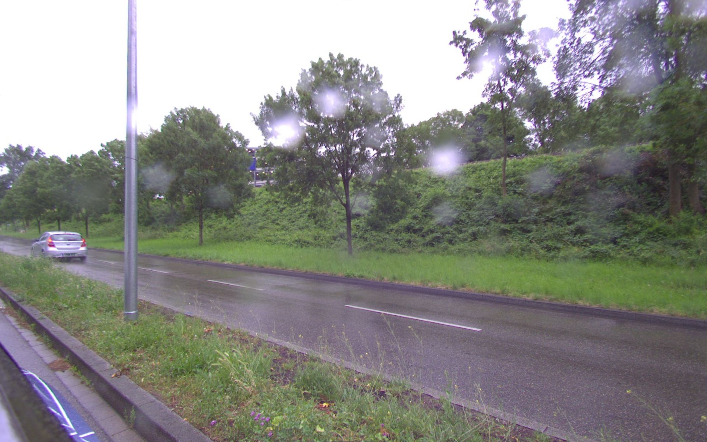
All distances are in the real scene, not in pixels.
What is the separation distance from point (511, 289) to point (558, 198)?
11.6 metres

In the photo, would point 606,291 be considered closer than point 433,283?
Yes

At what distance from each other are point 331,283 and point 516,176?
50.4 ft

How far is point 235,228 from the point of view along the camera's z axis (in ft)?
111

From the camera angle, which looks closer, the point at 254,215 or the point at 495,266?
the point at 495,266

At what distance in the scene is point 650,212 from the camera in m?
14.9

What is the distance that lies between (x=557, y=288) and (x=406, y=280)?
3927mm

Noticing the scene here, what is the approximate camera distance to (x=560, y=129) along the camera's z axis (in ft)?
53.0

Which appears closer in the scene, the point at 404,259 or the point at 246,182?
the point at 404,259

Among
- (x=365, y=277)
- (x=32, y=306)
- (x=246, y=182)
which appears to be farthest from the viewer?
(x=246, y=182)

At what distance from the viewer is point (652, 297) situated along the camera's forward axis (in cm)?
755

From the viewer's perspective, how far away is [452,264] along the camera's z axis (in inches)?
531

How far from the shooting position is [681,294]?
8.24 m

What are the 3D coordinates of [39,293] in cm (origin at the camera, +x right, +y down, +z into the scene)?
(-607, 141, 724)

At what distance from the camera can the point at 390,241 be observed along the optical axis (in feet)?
68.0

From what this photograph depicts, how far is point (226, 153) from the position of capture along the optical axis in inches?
1043

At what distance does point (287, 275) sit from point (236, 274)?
12.6 feet

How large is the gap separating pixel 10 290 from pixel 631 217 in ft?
65.9

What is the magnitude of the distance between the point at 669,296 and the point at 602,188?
11635 mm

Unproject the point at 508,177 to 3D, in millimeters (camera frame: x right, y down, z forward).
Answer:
(9671, -2465, 22136)

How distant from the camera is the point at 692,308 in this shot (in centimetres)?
696

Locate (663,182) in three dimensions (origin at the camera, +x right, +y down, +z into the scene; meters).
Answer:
(13.32, -1.54, 15.51)

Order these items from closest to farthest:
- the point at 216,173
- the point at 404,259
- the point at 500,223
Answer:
the point at 404,259
the point at 500,223
the point at 216,173
